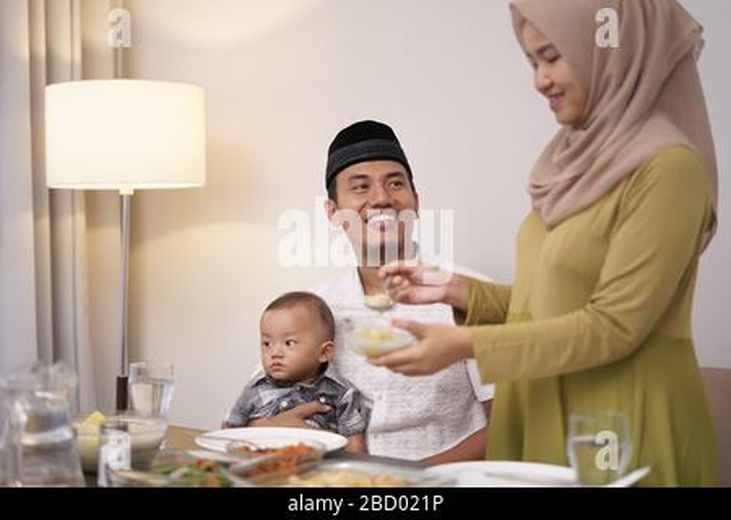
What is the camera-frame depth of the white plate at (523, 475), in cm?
133.8
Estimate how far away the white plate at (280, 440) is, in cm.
165.4
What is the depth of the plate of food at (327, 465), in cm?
130.1
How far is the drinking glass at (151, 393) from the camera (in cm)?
161.4
